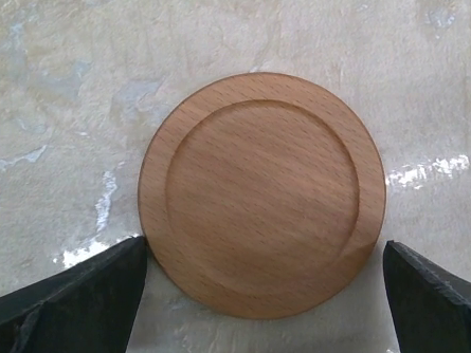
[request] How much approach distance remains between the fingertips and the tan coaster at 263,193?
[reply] 1.3 cm
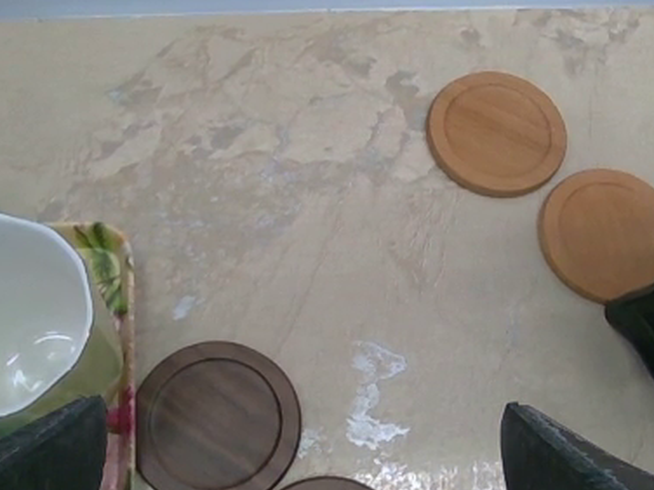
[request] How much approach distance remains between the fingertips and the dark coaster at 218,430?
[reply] 10.9 cm
